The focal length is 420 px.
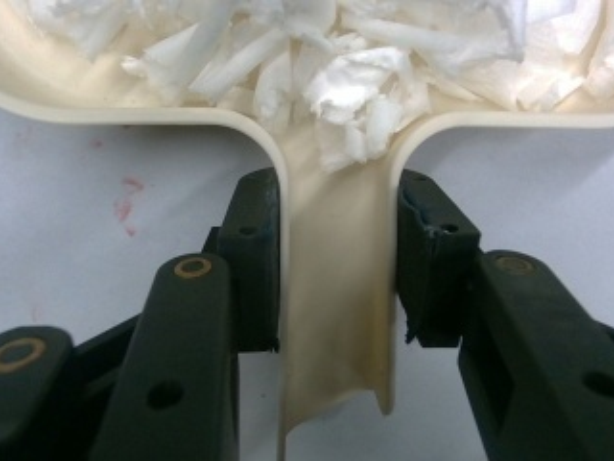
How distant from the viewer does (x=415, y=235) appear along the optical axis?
0.257 ft

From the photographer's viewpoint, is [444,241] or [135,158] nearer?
[444,241]

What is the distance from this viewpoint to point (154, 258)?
11.2cm

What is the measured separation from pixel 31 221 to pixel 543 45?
0.427 ft

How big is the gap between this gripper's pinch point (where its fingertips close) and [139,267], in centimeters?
5.3

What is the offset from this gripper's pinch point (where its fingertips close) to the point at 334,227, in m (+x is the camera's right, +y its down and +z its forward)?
(0.001, 0.004, -0.011)

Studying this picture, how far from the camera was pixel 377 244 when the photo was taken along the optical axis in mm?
95

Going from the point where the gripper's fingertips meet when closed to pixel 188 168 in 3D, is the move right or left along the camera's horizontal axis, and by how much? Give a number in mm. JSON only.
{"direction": "left", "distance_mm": 36}

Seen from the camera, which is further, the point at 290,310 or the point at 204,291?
the point at 290,310

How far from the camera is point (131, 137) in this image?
0.106 m

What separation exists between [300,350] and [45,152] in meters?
0.081

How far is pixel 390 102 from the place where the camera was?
0.287 feet

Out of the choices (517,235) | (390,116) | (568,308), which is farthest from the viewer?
(517,235)

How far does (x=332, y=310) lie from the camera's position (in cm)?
10.0

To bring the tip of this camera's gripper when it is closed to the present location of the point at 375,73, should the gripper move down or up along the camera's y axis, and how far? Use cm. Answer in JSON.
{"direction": "up", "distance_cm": 2.8}

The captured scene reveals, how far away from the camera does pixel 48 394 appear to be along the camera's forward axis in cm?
4.9

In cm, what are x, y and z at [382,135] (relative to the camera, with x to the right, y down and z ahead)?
(1.6, -2.0, 8.8)

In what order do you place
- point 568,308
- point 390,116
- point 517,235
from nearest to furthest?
point 568,308 < point 390,116 < point 517,235

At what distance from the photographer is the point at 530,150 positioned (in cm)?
11.1

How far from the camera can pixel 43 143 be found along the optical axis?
105 millimetres

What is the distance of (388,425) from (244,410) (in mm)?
43

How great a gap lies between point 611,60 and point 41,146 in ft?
0.442

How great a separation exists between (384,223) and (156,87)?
0.058 metres

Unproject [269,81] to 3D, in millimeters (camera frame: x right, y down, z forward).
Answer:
(-8, -32, 88)

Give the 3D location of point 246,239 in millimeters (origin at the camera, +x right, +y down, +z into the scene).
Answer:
(-10, 1, 70)

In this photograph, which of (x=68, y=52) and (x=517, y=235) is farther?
(x=517, y=235)

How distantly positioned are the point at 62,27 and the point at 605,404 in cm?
11.3
